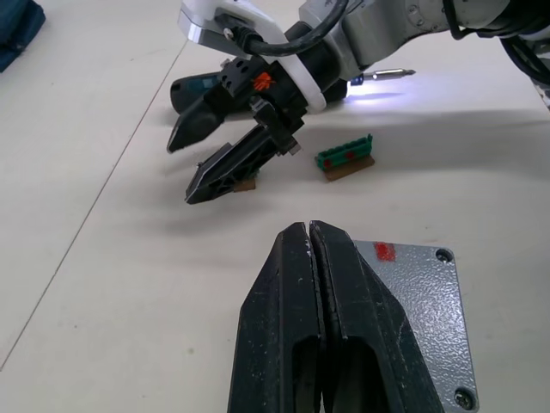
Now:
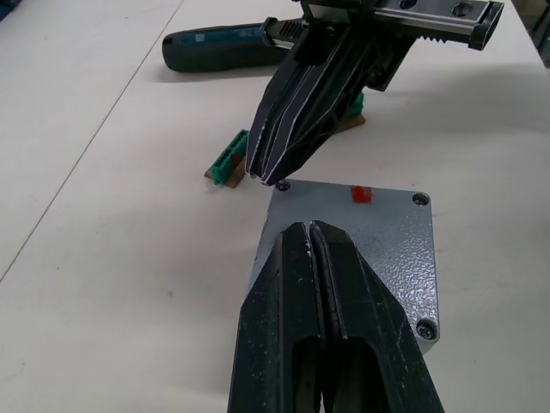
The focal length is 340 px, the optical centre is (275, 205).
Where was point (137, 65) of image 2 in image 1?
[145, 109]
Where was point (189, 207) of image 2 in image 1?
[206, 257]
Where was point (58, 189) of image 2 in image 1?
[71, 240]
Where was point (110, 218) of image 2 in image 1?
[126, 269]
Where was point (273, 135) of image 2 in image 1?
moved
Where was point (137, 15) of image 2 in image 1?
[141, 58]
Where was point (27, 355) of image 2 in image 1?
out of view
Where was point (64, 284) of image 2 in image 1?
[83, 342]
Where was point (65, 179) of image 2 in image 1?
[78, 229]
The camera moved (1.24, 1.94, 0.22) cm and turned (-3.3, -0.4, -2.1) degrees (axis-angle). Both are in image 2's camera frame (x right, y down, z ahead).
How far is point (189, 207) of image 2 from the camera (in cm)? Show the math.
Match in image 1: (206, 257)
Lens distortion: small
Corrected for the turn = (206, 257) rotated by (3.3, 0.4, 2.1) degrees = (207, 235)
Shift in y = 235 − 207 = 28 px
Pixels from centre = 235 − 205 = 30 px
Depth = (focal length × move down − pixels from centre × move ahead) ÷ shift = (340 × 1.94 − 30 × 0.22) ÷ 28 = (659.6 − 6.6) ÷ 28 = 653 ÷ 28 = 23.3 cm
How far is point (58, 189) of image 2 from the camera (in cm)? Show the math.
Match in image 1: (71, 240)
Lens distortion: small
Corrected for the turn = (71, 240) rotated by (3.3, 0.4, 2.1) degrees = (74, 213)
Shift in y = 213 − 189 = 24 px
Pixels from centre = 213 − 205 = 8 px
Depth = (focal length × move down − pixels from centre × move ahead) ÷ shift = (340 × 1.94 − 8 × 0.22) ÷ 24 = (659.6 − 1.76) ÷ 24 = 657.84 ÷ 24 = 27.4 cm
